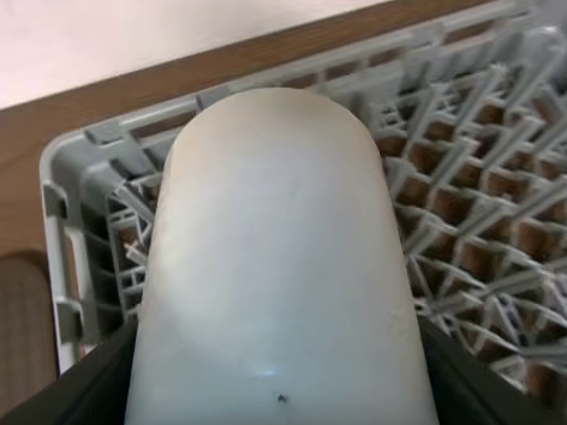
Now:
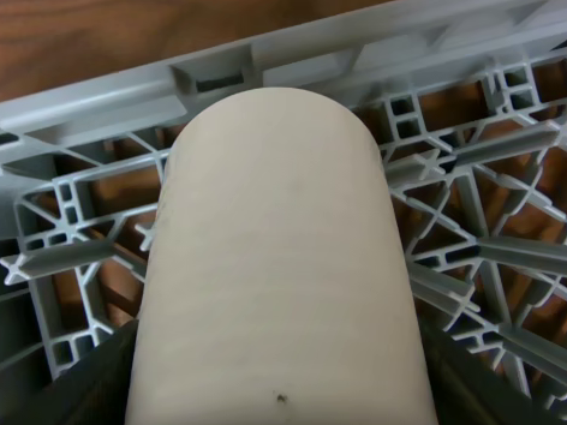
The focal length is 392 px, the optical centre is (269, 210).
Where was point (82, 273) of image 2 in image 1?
[141, 230]
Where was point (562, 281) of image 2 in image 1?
[441, 219]
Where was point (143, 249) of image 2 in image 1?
hidden
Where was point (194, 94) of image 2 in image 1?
hidden
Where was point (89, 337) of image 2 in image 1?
on the gripper
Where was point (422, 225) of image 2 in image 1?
hidden
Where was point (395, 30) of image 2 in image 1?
[296, 76]
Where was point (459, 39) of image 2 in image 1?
[333, 81]
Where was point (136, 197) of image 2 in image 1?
hidden
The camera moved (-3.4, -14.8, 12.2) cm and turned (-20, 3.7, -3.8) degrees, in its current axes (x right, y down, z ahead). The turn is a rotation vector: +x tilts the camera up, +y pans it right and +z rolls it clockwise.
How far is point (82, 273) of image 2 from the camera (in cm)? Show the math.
Match in image 1: (141, 230)
Lens distortion: small
With the camera's turn undone = (141, 230) rotated by (20, -3.7, 3.8) degrees = (109, 78)
Disparity in y = 78 − 273 = -195 px
Pixels from centre = 78 − 210 = -132 px
Depth = (focal length × move down − pixels from centre × move ahead) / disparity = (392 × (-14.8) − (-132) × 12.2) / (-195) = (-5801.6 − (-1610.4)) / (-195) = -4191.2 / (-195) = 21.5 cm
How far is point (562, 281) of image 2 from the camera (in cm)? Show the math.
Match in image 1: (441, 219)
Lens distortion: small
With the camera's turn undone = (441, 219) rotated by (20, -3.7, 3.8) degrees = (423, 90)
Disparity in y = 90 − 281 = -191 px
Pixels from centre = 90 − 210 = -120 px
Depth = (focal length × move down − pixels from centre × move ahead) / disparity = (392 × (-14.8) − (-120) × 12.2) / (-191) = (-5801.6 − (-1464)) / (-191) = -4337.6 / (-191) = 22.7 cm
